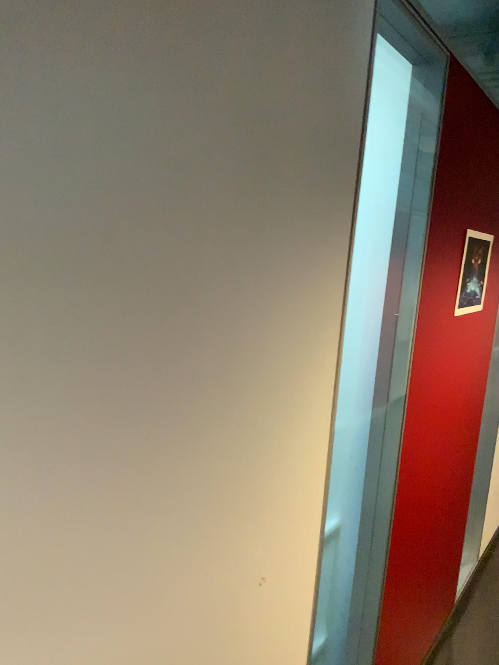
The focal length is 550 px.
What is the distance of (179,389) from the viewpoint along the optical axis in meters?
0.73

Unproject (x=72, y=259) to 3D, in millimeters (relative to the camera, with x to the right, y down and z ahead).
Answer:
(-177, -66, 558)

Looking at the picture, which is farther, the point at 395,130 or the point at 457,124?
the point at 457,124

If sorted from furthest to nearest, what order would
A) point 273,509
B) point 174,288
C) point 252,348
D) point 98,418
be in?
point 273,509 > point 252,348 > point 174,288 > point 98,418

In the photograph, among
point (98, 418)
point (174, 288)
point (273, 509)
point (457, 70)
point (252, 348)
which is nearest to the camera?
point (98, 418)

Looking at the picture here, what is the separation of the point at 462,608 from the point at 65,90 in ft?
9.44

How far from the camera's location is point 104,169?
58cm

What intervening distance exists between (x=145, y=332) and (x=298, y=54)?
19.8 inches

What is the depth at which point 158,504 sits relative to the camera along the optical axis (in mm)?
727

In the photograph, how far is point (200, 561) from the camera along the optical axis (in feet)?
2.70

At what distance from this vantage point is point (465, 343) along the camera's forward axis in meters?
1.83

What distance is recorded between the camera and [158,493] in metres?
0.72

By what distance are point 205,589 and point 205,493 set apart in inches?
6.3

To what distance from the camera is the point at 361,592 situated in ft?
5.29

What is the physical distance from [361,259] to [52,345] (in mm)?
1096

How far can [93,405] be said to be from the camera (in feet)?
2.00

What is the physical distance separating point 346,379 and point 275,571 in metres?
0.63

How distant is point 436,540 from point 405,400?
891 mm

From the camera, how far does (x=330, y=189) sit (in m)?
0.99

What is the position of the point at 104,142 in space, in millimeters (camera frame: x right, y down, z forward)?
(-149, -188, 570)

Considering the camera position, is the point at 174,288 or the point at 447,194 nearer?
the point at 174,288

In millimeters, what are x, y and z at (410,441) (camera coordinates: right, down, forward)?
(479, 344, 1636)
